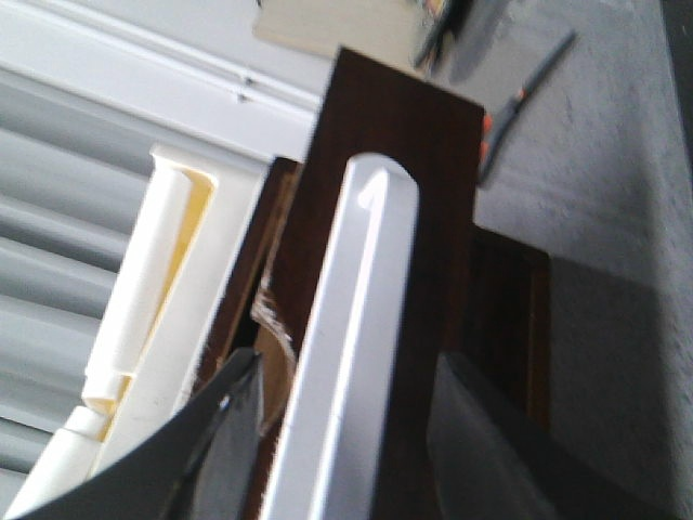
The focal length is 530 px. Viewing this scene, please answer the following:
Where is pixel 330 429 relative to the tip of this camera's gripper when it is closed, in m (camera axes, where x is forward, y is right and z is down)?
(0.003, -0.003, 0.009)

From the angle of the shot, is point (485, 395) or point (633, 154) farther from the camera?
point (633, 154)

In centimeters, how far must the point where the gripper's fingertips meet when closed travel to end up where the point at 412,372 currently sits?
6.6

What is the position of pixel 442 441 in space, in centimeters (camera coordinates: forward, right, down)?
(10.5, 1.9, 4.0)

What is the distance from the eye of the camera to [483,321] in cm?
34.2

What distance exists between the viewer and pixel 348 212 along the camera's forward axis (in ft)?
0.517

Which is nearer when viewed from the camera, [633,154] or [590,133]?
[633,154]

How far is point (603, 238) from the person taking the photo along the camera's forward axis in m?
0.343

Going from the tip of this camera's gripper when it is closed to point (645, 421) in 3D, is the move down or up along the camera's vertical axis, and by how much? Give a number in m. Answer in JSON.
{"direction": "down", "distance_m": 0.056}

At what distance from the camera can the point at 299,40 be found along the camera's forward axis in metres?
1.142

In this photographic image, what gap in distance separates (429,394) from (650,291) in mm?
178

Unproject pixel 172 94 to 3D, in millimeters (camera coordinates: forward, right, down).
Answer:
(1080, -351, -289)

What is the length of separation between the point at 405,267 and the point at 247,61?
1.122 metres

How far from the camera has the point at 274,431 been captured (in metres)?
0.173

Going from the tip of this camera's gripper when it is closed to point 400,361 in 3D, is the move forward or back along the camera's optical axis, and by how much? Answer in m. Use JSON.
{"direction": "forward", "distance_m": 0.061}

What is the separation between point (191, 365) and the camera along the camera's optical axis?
0.290 m

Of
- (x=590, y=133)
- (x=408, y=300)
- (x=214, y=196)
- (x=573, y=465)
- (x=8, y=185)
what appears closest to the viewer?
(x=573, y=465)

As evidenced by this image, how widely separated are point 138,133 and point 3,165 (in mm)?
229

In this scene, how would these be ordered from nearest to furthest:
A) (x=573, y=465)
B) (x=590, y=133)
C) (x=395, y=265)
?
(x=573, y=465) < (x=395, y=265) < (x=590, y=133)

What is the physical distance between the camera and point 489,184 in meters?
0.571

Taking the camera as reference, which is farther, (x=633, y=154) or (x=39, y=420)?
(x=39, y=420)

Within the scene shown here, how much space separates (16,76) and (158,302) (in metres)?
0.925

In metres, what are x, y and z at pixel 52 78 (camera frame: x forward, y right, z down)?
(1.003, -0.548, -0.297)

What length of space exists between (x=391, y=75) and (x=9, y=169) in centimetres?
90.8

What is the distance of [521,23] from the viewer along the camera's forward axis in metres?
0.646

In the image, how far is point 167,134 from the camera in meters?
1.058
